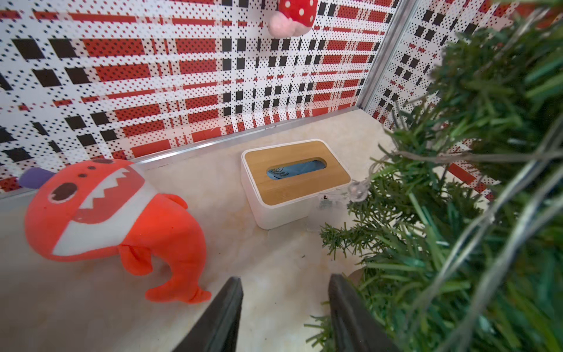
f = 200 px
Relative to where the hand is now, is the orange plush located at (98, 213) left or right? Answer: left
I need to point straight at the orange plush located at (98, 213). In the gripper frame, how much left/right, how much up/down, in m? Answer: left: 0.196; down: 0.040
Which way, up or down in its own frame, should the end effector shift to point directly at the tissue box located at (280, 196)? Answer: down
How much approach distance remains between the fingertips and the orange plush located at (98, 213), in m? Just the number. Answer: 0.106
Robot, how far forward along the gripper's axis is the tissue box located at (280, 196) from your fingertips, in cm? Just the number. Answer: 19.2
